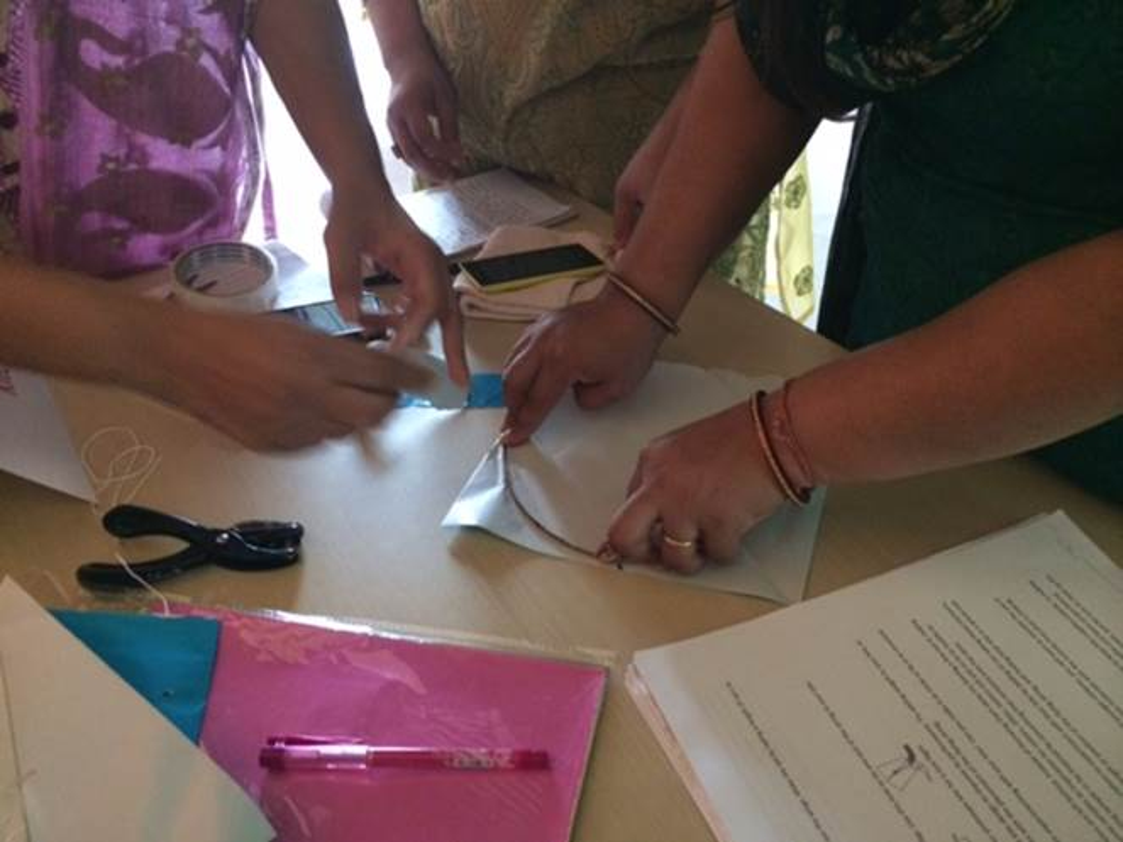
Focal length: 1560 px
[INFO] the pink pen vs the black smartphone at (x=532, y=268) bigger: the pink pen
[INFO] farther one between the black smartphone at (x=532, y=268) and the pink pen: the black smartphone
[INFO] the gold bangle at (x=773, y=458) size along longest axis: 2.7 inches
[INFO] the gold bangle at (x=773, y=458) distance to camera: 34.6 inches
[INFO] est. length of the black hole punch: 5.0 inches
